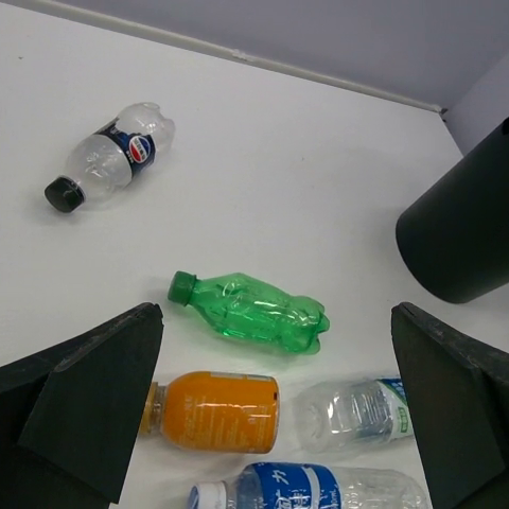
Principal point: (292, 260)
Give me the position of the dark-label bottle, taking the gripper's closed fingertip point as the reference, in meters along the camera axes (x right, y down, z forward).
-0.171, -0.114, 0.250
